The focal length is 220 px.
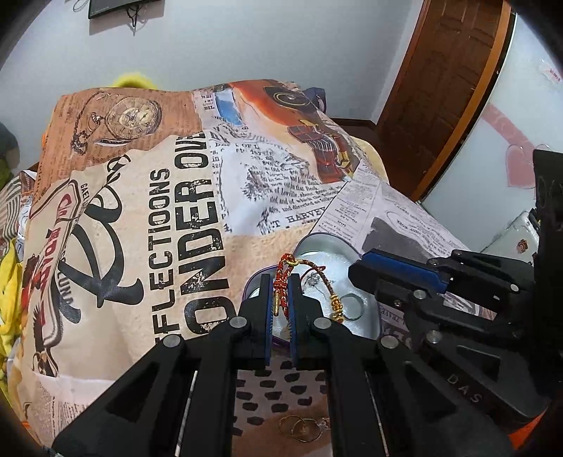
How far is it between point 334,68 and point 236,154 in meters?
1.565

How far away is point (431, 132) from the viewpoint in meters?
1.354

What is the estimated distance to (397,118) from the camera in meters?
1.621

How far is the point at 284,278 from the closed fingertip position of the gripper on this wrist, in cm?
0.3

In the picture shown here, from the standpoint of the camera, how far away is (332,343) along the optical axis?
2.65 inches

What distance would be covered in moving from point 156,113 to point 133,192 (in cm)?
28.3

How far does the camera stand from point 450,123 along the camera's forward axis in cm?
116.4

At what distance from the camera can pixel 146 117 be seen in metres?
0.343

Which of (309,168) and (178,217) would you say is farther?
(309,168)

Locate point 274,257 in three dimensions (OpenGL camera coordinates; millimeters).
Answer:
(-7, -27, -195)

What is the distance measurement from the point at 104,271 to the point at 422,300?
228 mm

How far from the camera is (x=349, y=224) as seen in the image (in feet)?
0.756

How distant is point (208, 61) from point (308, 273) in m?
1.295

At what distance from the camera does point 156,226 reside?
181mm

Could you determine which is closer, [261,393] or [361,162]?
[261,393]

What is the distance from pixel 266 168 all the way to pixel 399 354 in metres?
0.242

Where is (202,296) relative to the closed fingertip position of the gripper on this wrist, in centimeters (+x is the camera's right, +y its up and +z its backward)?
(-6.1, -1.9, -2.2)

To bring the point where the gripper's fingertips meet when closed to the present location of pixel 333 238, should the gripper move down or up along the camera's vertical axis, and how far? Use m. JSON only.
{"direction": "up", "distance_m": 0.025}

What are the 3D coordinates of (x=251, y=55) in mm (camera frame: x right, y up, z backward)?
(-187, 1022, -986)

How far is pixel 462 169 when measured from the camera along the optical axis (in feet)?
2.676

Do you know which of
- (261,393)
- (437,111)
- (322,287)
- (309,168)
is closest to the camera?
(261,393)

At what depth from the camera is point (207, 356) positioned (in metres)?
0.060

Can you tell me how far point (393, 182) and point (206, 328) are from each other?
62.88 inches

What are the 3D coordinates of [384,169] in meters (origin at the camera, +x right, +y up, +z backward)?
(0.247, 0.139, -0.472)

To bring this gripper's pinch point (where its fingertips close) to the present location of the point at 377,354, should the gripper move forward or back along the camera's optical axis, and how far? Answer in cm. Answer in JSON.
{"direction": "back", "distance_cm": 6.8}

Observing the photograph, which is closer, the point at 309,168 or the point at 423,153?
the point at 309,168

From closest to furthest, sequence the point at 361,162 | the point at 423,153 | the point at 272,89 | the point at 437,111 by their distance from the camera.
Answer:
the point at 361,162 < the point at 272,89 < the point at 437,111 < the point at 423,153
